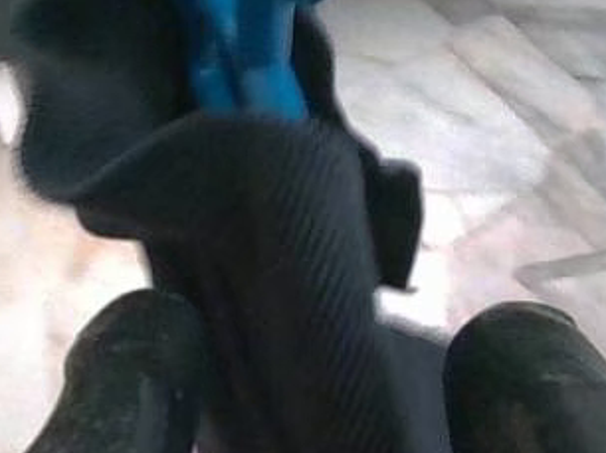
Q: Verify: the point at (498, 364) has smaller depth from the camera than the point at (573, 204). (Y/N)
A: Y
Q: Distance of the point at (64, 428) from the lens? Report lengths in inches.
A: 2.6
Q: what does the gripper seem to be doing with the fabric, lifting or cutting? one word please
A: lifting
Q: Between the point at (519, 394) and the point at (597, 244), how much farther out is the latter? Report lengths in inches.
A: 39.7
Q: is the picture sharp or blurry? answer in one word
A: blurry
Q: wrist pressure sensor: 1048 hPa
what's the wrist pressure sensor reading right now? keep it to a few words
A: 1048 hPa
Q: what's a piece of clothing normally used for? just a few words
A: wearing on the body
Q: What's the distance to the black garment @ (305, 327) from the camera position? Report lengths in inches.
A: 3.5
